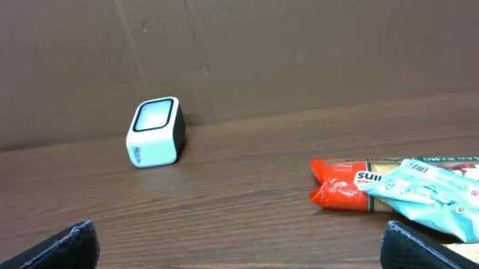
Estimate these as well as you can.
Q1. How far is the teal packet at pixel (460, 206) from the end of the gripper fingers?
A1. 24.8 cm, roughly.

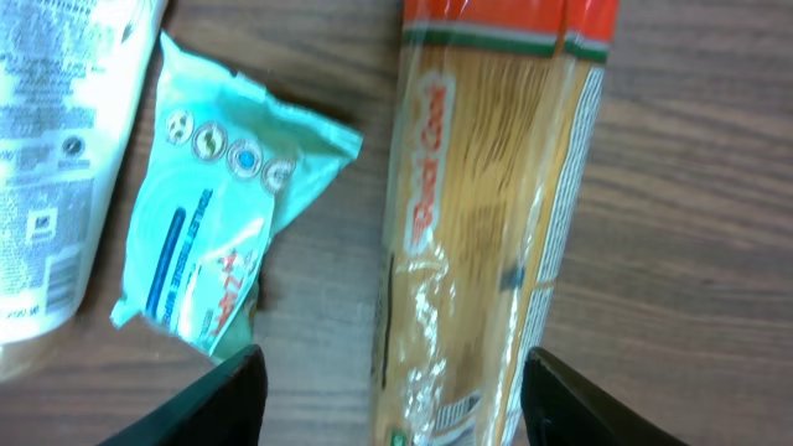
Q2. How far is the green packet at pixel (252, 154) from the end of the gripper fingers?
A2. 9.1 cm, roughly.

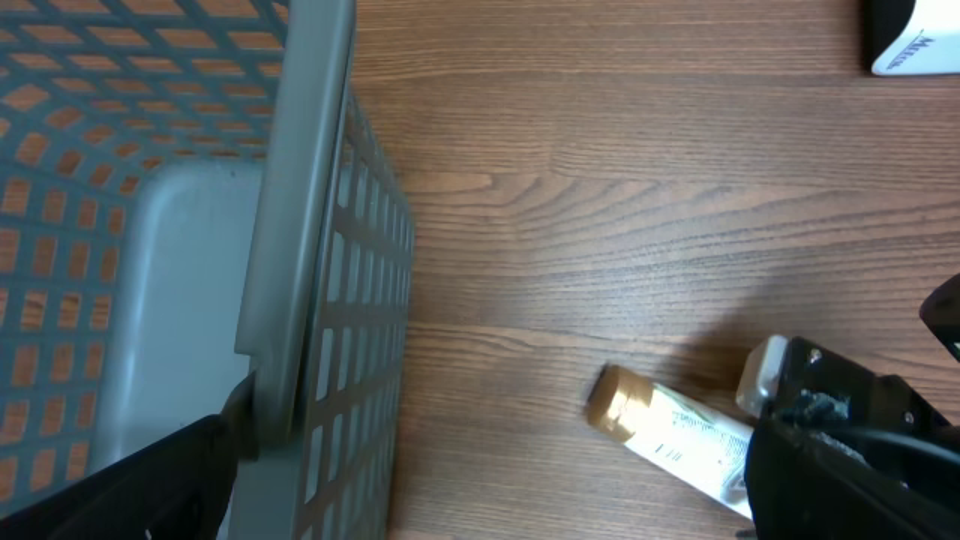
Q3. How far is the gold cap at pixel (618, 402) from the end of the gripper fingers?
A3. 24.8 cm, roughly.

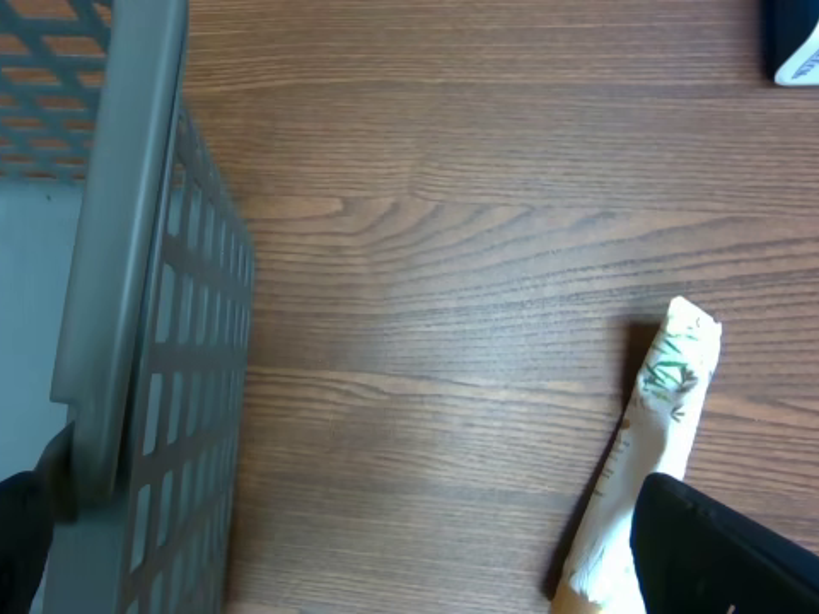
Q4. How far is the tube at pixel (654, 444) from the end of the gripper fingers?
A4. 31.0 cm, roughly.

